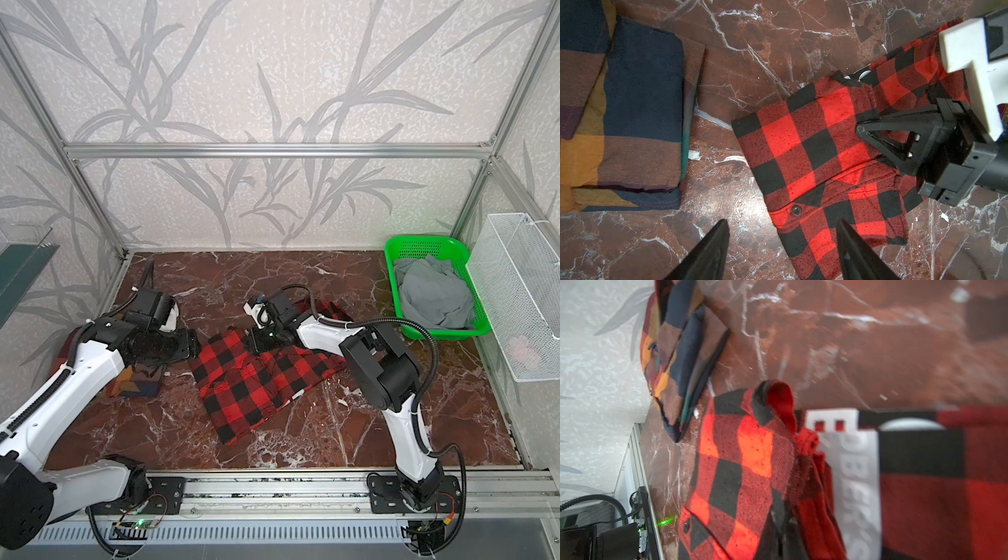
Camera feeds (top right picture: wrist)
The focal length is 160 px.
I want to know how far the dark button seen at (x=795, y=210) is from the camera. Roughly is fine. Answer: Roughly 21 cm.
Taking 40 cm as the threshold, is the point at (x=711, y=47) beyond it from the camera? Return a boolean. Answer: False
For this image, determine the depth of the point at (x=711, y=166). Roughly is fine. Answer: It's 22 cm away.
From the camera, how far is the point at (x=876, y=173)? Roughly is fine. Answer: About 21 cm.
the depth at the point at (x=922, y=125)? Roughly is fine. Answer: 15 cm, roughly.
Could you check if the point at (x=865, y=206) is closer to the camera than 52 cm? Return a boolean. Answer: True
